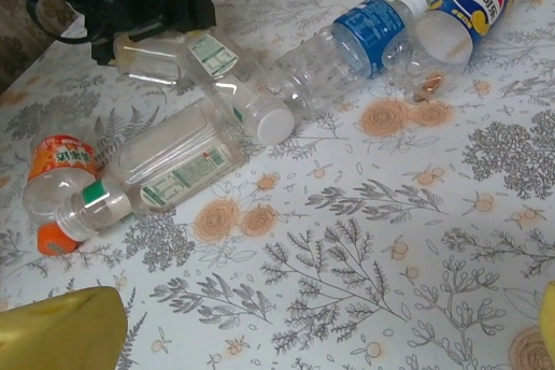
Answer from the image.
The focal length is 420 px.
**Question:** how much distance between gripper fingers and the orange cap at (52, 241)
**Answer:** 37cm.

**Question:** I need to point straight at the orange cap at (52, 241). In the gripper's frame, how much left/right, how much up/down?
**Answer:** Left: 24cm, then down: 16cm.

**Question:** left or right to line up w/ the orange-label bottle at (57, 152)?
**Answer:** Left.

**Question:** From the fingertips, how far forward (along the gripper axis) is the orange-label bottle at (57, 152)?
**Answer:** 30cm.

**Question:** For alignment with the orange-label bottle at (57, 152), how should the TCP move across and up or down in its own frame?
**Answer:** Left: 26cm, then down: 11cm.

